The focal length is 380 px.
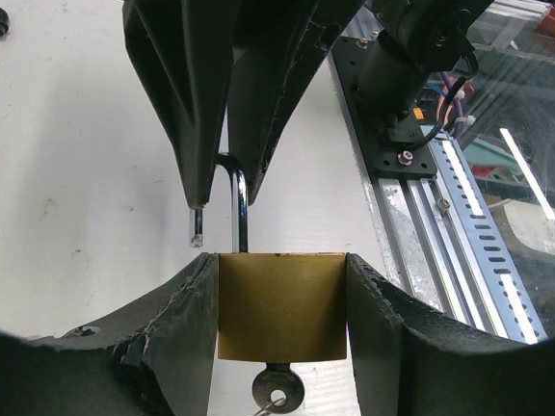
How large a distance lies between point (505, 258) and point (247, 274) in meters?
0.281

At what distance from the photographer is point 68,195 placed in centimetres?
25.6

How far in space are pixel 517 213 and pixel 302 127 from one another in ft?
0.740

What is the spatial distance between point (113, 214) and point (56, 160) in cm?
6.0

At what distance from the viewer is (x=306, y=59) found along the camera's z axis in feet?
0.456

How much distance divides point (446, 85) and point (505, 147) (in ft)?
0.316

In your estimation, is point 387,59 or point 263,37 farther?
point 387,59

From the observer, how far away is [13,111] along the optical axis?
0.923ft

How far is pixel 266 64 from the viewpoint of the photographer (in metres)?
0.142

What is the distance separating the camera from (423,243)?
0.314m

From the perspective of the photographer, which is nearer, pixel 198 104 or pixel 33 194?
pixel 198 104

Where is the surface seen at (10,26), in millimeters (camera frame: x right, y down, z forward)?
(-228, -155, 327)

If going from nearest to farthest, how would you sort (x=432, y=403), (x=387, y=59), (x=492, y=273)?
(x=432, y=403) < (x=492, y=273) < (x=387, y=59)

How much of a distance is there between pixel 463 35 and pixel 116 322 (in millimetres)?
314

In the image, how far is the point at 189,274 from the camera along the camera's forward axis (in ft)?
0.383

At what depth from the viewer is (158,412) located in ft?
0.257

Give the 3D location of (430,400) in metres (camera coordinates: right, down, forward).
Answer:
(0.026, 0.032, 0.062)

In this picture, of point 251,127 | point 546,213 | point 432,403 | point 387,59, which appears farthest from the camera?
point 546,213

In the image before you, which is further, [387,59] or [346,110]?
[346,110]

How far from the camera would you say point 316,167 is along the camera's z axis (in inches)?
12.79

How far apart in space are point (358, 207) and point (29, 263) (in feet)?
0.771

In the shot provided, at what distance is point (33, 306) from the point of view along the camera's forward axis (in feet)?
0.699

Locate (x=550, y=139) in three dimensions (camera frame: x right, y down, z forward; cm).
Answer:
(33.0, -8.3, 44.8)
